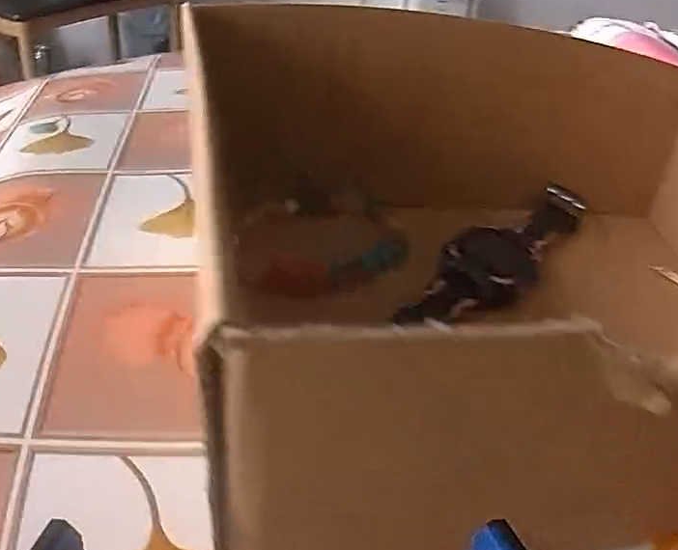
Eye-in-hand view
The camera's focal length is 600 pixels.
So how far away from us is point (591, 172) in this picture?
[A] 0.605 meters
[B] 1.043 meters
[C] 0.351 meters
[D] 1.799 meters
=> C
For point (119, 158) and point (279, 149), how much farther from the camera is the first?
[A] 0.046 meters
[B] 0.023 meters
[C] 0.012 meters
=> A
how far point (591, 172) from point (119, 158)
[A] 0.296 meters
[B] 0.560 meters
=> A
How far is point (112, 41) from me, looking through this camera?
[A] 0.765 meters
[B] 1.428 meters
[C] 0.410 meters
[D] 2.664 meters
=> B
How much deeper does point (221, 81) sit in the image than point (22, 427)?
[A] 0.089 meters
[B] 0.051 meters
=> A
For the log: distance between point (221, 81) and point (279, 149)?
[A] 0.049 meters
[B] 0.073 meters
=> A
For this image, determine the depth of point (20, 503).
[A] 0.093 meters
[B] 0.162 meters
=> B
